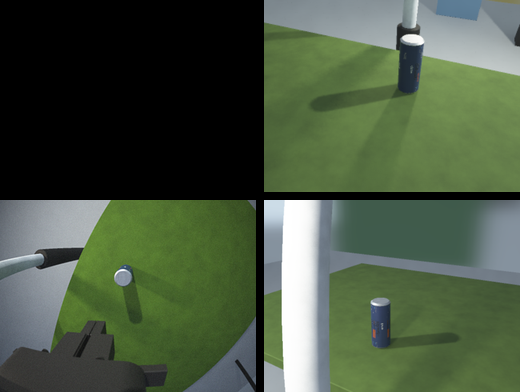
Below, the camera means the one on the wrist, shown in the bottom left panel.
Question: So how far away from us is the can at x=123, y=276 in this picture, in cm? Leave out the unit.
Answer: 38.2

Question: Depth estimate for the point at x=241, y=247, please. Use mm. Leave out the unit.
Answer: 437

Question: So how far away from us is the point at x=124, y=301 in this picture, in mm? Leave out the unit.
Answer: 553

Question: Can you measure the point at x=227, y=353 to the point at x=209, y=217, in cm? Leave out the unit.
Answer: 227.5

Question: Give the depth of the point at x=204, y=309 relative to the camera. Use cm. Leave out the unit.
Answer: 55.0

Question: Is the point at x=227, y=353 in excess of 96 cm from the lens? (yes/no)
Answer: yes

